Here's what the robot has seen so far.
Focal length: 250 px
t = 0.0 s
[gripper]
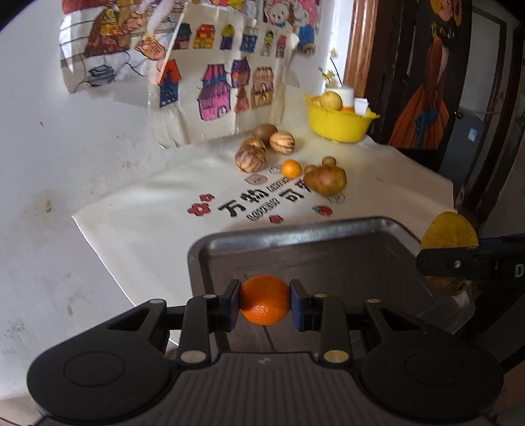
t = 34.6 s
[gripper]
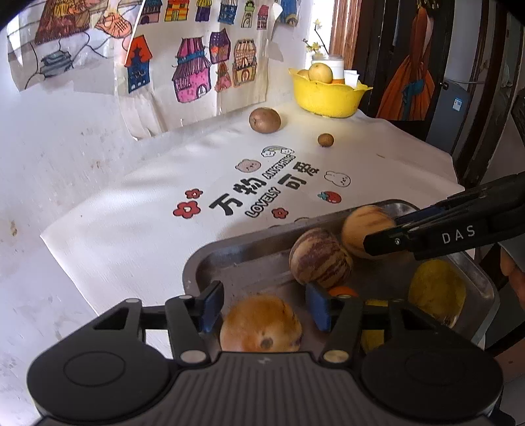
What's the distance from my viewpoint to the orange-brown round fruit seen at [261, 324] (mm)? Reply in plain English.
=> Its depth is about 109 mm.
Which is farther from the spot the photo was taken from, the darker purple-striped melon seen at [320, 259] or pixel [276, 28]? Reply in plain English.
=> It's pixel [276, 28].
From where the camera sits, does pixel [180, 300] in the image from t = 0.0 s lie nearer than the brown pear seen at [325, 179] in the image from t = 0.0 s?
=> yes
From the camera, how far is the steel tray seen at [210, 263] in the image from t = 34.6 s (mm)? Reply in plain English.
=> The depth is 199 mm.
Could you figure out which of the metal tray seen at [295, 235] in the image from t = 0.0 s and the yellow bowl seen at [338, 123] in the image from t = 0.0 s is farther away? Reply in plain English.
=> That would be the yellow bowl.
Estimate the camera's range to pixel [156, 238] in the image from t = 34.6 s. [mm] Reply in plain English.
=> About 233 mm.
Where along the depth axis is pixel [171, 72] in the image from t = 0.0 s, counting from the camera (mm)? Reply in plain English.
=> Pixel [171, 72] in the image from t = 0.0 s sits about 309 mm away.
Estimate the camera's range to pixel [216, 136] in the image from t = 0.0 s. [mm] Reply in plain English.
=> Close to 445 mm.
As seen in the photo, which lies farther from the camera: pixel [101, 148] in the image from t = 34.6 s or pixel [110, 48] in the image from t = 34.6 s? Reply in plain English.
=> Pixel [101, 148] in the image from t = 34.6 s lies farther out.
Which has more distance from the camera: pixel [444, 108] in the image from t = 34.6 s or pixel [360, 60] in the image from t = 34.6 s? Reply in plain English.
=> I'd go with pixel [444, 108] in the image from t = 34.6 s.
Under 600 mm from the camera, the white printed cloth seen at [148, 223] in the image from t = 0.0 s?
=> yes
